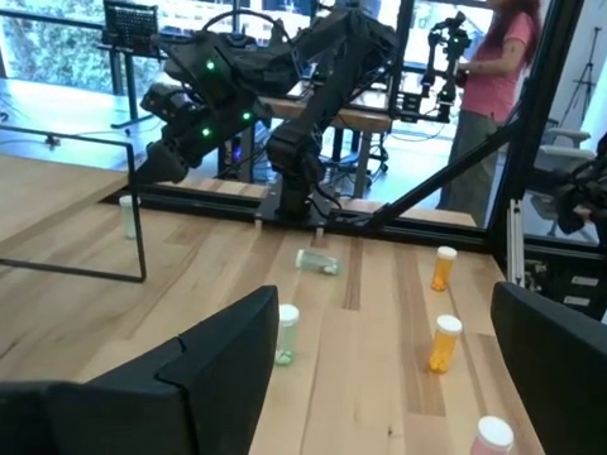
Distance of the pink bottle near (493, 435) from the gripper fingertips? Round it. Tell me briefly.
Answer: Measured from the fingertips, the pink bottle near (493, 435) is 0.26 metres away.
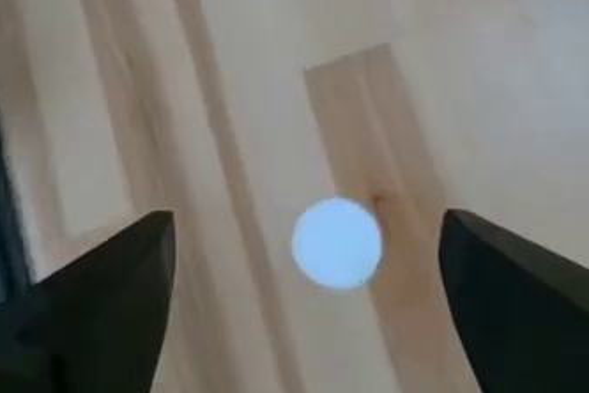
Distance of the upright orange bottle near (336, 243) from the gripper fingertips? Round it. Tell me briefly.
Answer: Measured from the fingertips, the upright orange bottle near (336, 243) is 0.07 metres away.
